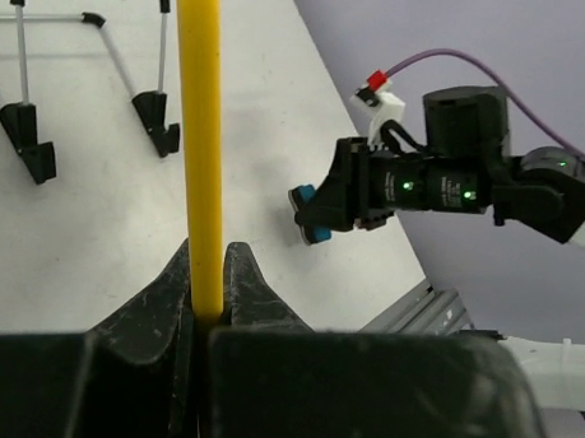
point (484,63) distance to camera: 30.5 inches
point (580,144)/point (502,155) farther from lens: point (580,144)
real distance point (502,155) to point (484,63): 14.6 inches
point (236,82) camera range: 26.1 inches
